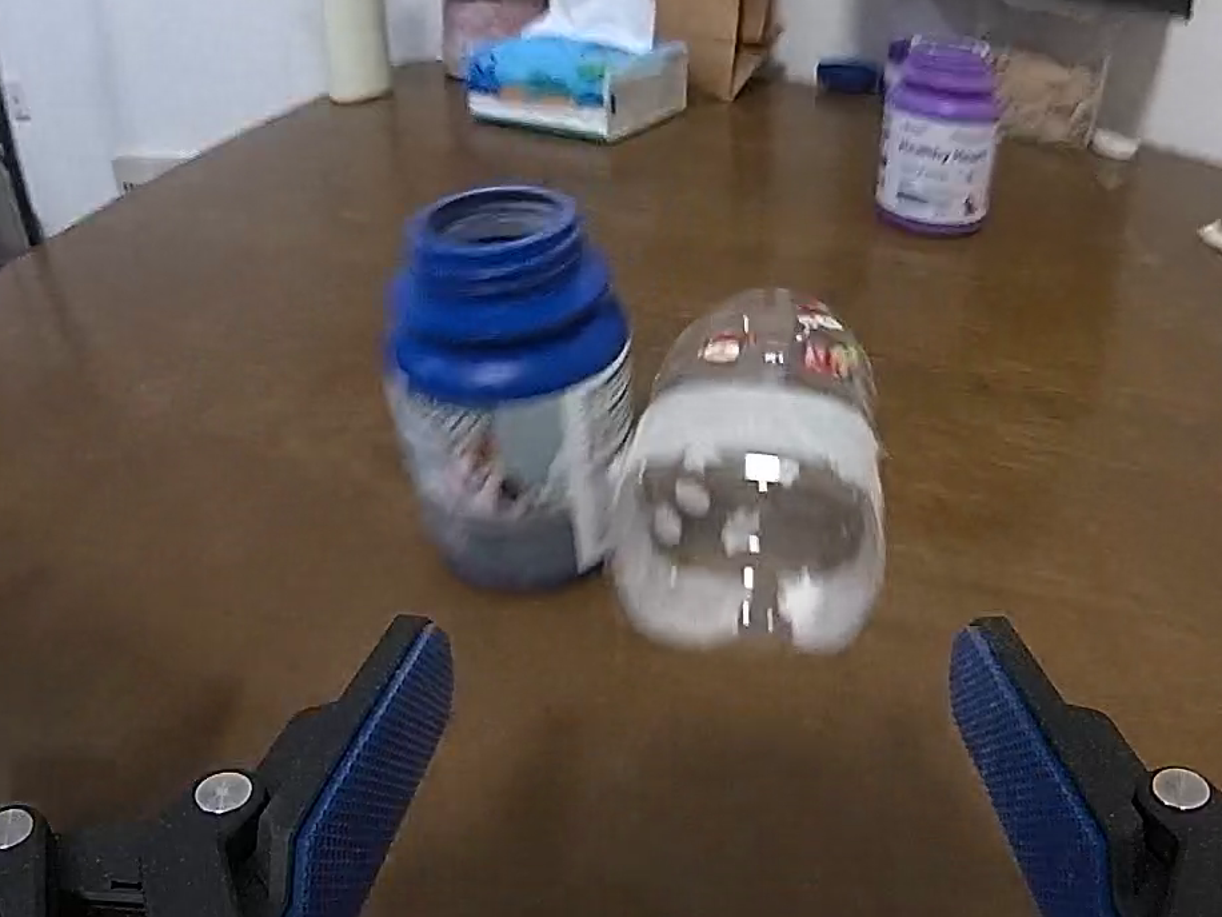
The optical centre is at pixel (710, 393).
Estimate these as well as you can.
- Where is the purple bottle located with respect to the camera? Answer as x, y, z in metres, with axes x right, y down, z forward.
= (0.119, -0.120, 0.398)
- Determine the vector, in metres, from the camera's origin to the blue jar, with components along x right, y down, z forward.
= (-0.043, -0.015, 0.182)
